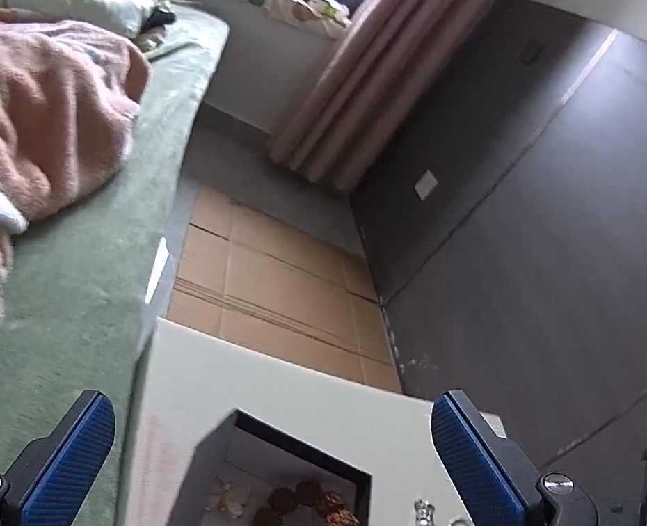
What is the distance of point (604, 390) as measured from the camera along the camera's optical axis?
675 millimetres

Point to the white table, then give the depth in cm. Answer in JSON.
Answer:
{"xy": [191, 360], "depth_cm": 30.3}

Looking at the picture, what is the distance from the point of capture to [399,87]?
5.077 feet

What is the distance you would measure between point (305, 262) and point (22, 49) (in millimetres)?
1102

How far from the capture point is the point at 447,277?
3.960 ft

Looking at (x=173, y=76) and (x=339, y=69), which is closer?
(x=173, y=76)

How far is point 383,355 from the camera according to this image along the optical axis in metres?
1.243

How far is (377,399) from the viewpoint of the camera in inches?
15.69

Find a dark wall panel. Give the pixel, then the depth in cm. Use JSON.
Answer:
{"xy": [579, 222], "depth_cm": 86.8}

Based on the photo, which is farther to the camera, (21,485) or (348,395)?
(348,395)

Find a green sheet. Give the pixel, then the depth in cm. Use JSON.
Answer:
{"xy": [101, 277], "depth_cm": 30.3}

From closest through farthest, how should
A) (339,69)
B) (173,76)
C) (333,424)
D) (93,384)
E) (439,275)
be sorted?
(93,384), (333,424), (173,76), (439,275), (339,69)

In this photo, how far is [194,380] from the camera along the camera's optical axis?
0.955 feet

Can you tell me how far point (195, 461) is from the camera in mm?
232

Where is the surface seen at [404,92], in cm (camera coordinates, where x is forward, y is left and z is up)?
(155.1, -32.6, 65.5)

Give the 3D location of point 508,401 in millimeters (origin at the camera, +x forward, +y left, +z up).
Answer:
(863, -421, -302)

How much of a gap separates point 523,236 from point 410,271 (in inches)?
17.04

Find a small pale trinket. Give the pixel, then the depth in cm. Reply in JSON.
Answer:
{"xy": [229, 496], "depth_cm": 22.9}

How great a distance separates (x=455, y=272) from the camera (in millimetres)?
1188

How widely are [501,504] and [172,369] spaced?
10.24 inches

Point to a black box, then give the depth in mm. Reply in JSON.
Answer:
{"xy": [302, 449], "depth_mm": 239}

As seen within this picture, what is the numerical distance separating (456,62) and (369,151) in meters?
0.530
